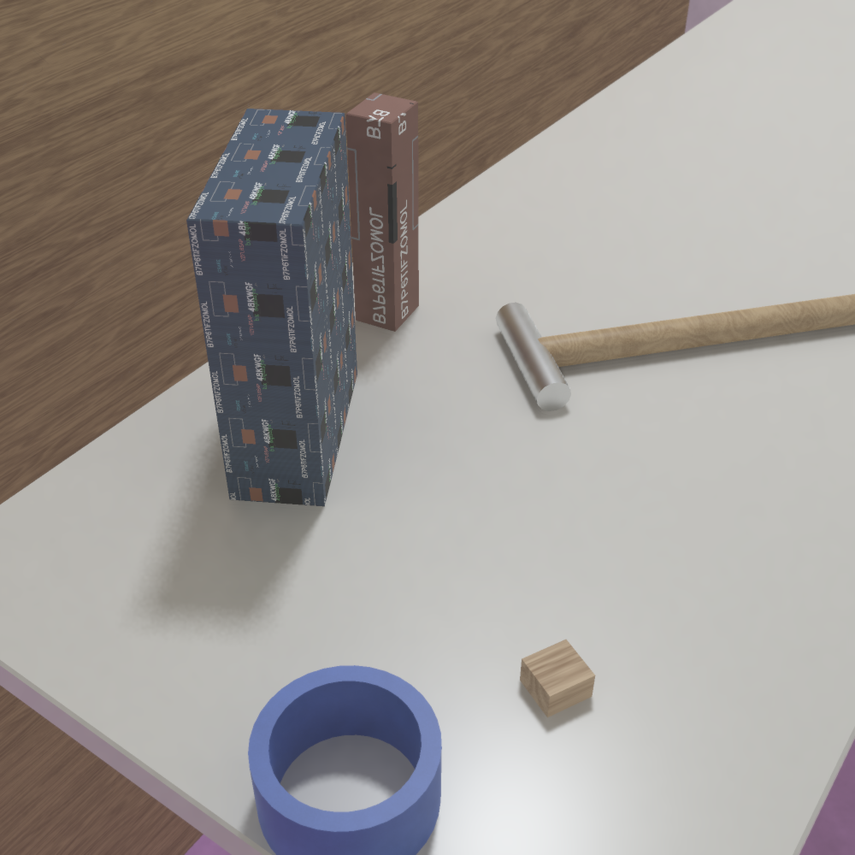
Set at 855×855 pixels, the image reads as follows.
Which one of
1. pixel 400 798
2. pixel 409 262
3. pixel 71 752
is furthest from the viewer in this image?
pixel 71 752

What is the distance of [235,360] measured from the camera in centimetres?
67.7

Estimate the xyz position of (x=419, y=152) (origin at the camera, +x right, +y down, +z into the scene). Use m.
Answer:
(-0.010, -0.346, 1.392)

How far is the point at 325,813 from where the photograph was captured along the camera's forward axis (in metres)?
0.521

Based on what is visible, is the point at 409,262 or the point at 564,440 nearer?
the point at 564,440

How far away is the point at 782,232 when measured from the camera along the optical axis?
103.8 cm

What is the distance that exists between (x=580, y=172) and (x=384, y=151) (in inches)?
14.81

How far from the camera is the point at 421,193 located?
143.2 centimetres

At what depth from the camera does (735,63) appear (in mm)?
1354

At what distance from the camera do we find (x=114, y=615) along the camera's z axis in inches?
26.62

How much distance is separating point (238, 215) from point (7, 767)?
812 mm

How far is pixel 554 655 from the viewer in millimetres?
629

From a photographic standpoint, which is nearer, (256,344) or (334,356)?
(256,344)

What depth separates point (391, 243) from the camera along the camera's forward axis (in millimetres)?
857

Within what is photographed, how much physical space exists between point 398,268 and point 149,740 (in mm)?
423

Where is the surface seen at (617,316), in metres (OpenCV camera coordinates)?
(0.160, -0.093, 0.928)
